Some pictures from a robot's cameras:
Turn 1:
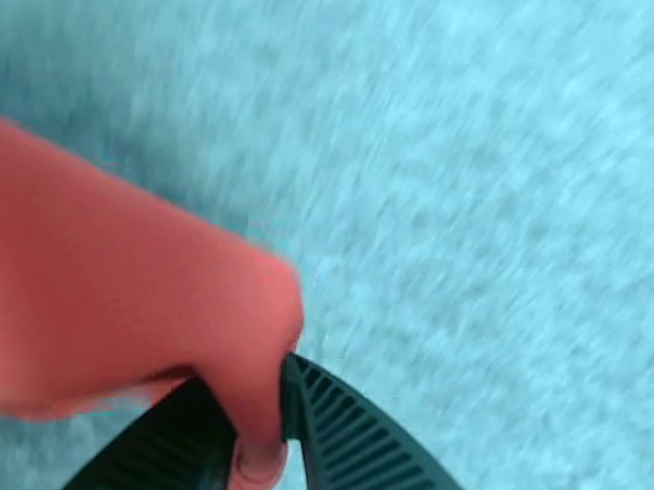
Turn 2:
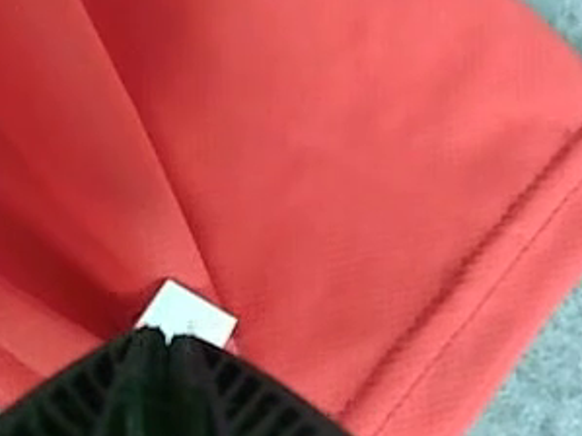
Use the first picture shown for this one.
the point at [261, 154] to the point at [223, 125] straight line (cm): 1.7
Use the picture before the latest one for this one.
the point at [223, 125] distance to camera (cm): 19.0
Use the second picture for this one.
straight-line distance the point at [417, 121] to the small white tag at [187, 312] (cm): 6.3
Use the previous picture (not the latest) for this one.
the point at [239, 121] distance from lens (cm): 19.1
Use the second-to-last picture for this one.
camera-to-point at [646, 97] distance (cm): 21.2
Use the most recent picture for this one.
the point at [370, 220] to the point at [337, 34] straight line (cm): 4.0
